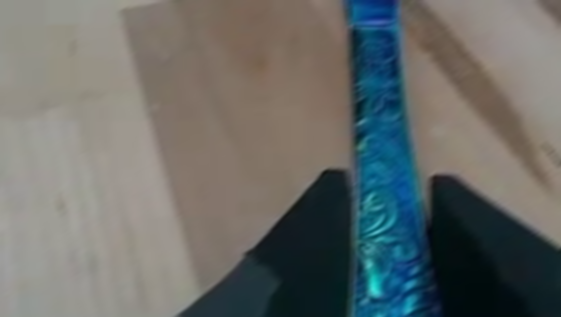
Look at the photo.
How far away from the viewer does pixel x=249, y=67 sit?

138 millimetres

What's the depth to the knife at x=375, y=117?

117 millimetres

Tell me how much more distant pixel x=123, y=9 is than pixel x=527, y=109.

24 millimetres

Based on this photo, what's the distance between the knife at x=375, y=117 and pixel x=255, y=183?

25 millimetres

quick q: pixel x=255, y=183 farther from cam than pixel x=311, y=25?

nope

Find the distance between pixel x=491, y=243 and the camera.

79 millimetres

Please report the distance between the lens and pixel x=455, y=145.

122 millimetres

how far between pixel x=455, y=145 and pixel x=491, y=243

45 millimetres

